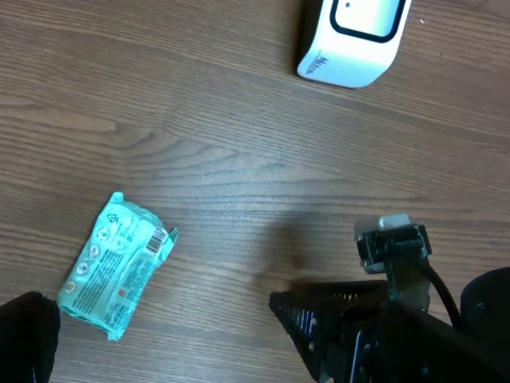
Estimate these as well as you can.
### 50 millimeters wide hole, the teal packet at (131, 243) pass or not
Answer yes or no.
no

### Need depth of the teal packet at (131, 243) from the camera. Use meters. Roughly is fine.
around 0.33 meters

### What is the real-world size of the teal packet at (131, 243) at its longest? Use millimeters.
around 116 millimeters

